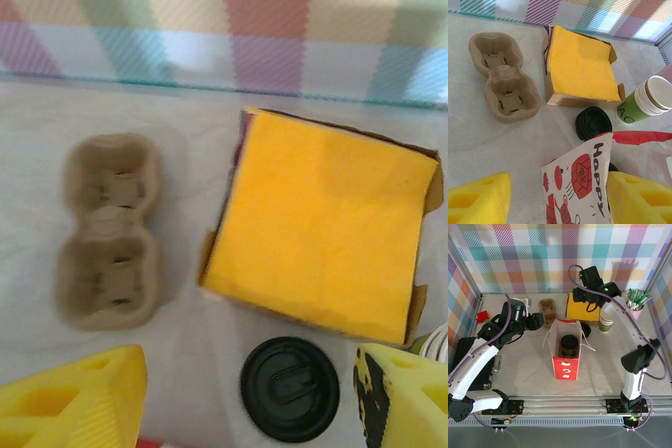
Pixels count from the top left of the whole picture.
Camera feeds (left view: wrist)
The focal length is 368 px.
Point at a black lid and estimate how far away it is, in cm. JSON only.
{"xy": [289, 389], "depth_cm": 34.3}
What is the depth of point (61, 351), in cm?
39.8
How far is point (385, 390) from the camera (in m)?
0.073
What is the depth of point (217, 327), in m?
0.394
